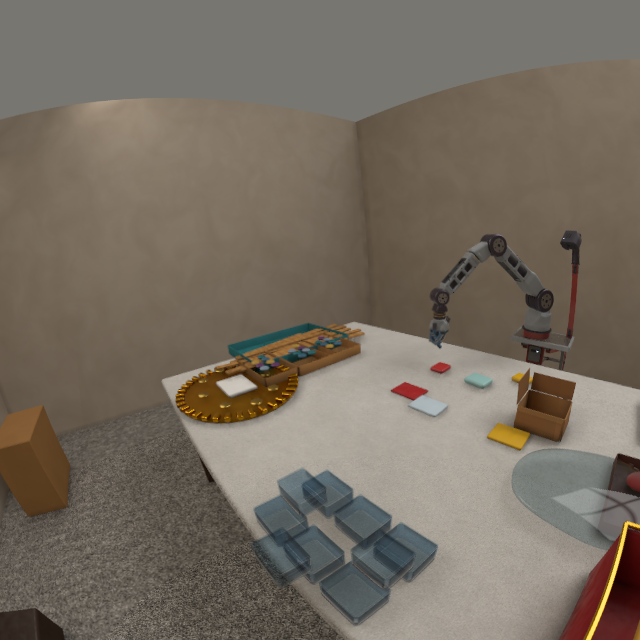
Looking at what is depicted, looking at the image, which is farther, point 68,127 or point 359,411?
point 68,127

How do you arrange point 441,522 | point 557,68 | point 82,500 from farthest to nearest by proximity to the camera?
1. point 557,68
2. point 82,500
3. point 441,522

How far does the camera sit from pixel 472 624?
31.7 cm

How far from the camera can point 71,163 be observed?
1.84 m

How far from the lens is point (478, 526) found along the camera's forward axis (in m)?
0.55

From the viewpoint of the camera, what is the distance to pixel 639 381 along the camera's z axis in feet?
5.39

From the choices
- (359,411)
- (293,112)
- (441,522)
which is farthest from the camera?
(293,112)

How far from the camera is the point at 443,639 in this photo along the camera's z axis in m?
0.30

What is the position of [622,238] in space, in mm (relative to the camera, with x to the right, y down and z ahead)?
(2476, -667, 1618)

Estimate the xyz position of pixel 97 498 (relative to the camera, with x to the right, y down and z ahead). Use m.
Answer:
(-1.467, 1.177, 1.439)

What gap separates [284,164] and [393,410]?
2.95 metres

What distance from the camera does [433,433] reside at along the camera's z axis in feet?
3.08

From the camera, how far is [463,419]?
986mm

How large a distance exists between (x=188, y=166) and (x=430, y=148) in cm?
252.5

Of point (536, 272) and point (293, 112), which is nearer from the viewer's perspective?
point (536, 272)

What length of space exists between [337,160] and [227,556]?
4.01m

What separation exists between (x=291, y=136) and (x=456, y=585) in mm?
3797

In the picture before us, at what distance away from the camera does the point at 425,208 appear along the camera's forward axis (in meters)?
3.19

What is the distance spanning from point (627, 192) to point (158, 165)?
407.7 centimetres

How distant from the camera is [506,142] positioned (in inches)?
87.70

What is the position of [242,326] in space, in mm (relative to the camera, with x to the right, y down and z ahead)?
(-804, 67, 3156)

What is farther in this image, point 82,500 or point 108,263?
point 108,263

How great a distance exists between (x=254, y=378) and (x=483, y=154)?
113.60 inches
